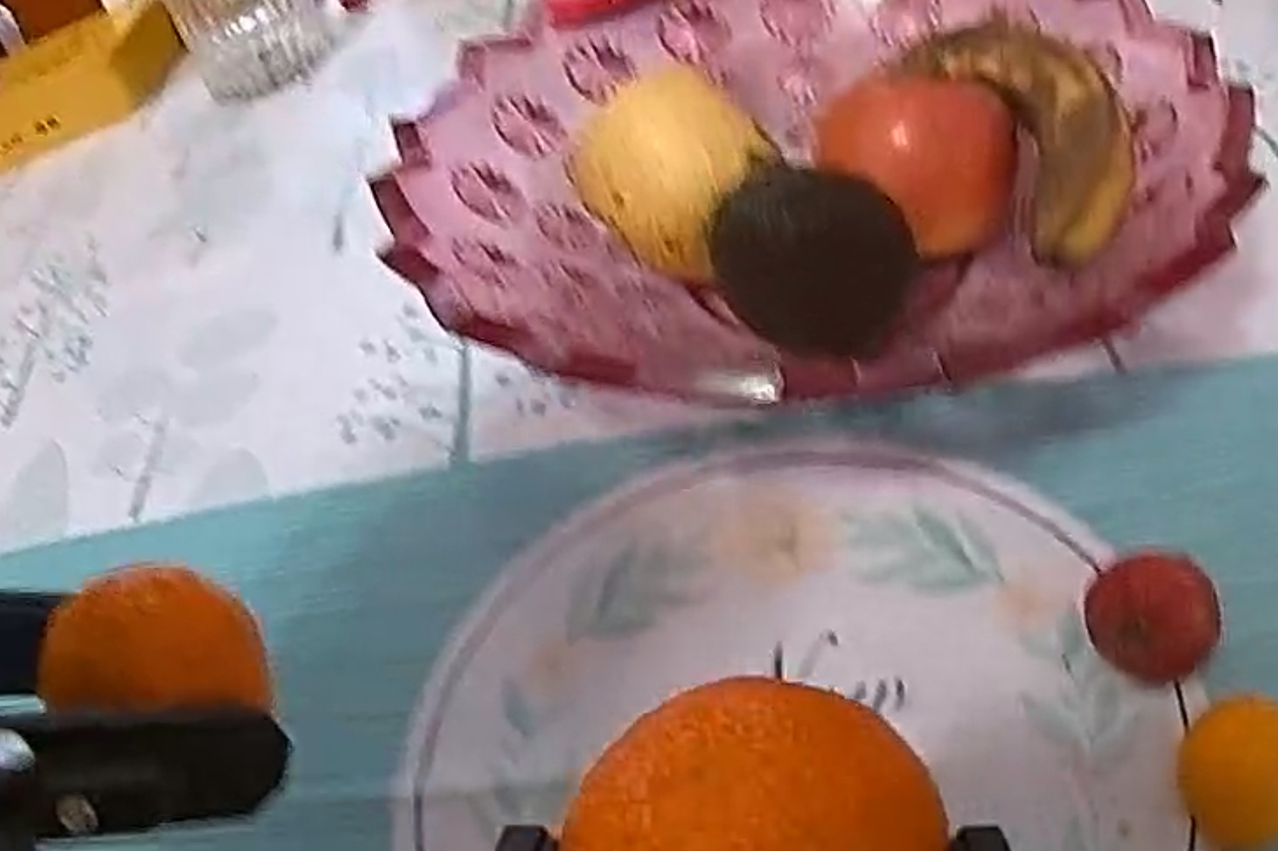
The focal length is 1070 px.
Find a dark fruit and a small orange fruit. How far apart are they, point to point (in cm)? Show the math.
Dark fruit: pixel (813, 259), depth ≈ 27.1 cm
Small orange fruit: pixel (1247, 771), depth ≈ 21.0 cm
Offset in the image plane ≈ 15.4 cm
Depth offset = 27.1 - 21.0 = 6.1 cm
Straight-line distance = √(offset in the image plane² + depth offset²) = √(15.4² + 6.1²) = 16.6 cm
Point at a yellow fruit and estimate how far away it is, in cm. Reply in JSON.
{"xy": [665, 168], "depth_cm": 30.2}
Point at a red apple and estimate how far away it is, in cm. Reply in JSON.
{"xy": [923, 159], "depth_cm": 30.7}
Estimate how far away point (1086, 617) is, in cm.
25.0
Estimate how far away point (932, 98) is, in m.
0.310
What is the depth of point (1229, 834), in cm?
21.4
